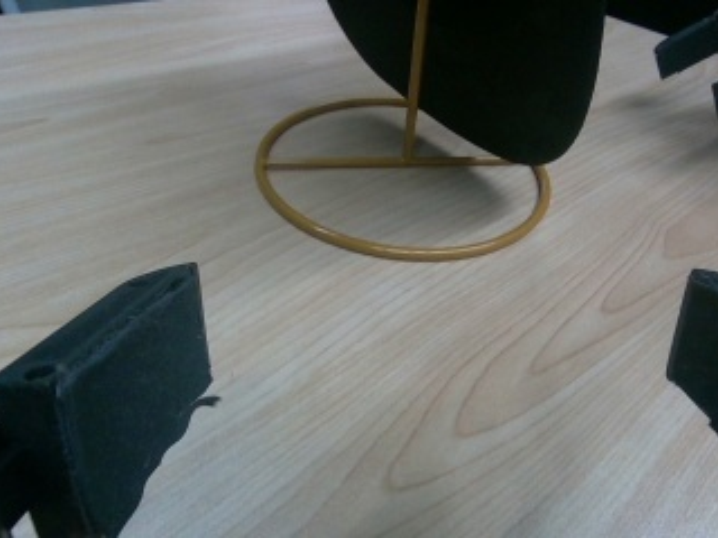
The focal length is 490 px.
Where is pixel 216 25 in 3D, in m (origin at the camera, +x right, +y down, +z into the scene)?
(-0.120, -0.207, 0.421)

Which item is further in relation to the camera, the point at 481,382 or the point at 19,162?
the point at 19,162

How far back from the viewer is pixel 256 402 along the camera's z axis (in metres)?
0.158

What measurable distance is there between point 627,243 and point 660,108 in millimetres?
196

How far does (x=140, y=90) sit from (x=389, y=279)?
0.741ft

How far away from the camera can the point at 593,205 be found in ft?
0.825

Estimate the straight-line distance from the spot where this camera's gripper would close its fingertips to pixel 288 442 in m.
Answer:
0.069

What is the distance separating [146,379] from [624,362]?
166 mm

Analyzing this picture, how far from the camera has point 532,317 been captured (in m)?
0.191

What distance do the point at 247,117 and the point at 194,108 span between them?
0.034 m

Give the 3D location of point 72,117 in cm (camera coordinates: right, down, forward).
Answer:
(-16.3, -8.7, 28.9)

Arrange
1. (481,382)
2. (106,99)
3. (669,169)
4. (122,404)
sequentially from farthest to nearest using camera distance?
(106,99) > (669,169) > (481,382) > (122,404)

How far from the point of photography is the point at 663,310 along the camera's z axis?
19.6 cm

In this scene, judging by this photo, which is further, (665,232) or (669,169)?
(669,169)

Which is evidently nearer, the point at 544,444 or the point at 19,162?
the point at 544,444

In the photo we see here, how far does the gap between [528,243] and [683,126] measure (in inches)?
8.23

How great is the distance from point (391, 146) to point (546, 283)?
127mm

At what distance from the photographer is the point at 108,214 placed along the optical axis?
22.5 centimetres

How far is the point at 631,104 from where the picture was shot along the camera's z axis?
357mm

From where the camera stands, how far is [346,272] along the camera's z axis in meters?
0.205

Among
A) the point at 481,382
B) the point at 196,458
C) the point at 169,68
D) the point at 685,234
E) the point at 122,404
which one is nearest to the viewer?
the point at 122,404

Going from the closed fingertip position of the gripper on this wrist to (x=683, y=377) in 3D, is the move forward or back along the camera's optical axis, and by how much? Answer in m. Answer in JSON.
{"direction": "back", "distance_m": 0.029}

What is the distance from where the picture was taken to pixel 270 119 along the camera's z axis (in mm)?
300

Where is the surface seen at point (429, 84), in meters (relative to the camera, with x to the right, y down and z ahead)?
(0.036, -0.094, 0.245)

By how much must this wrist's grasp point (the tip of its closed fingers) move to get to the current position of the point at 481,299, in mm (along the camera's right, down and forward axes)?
(33, 5, 84)

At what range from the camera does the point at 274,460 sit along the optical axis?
0.473 feet

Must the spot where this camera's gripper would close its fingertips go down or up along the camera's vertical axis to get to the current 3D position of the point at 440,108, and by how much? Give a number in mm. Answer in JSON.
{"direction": "up", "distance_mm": 91}
